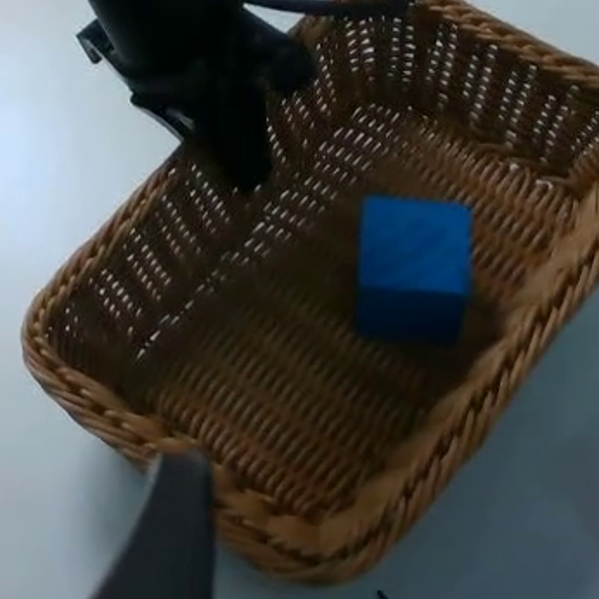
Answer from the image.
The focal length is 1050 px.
Were the blue cube at (x=416, y=241) exchanged with an item placed at the very middle of the picture, in which direction, left or right, would the blue cube at (x=416, y=241) be carried?
Answer:
Left.
Suppose the blue cube at (x=416, y=241) gets nudged to the right in the picture; would it end up more centred?
Answer:
No.
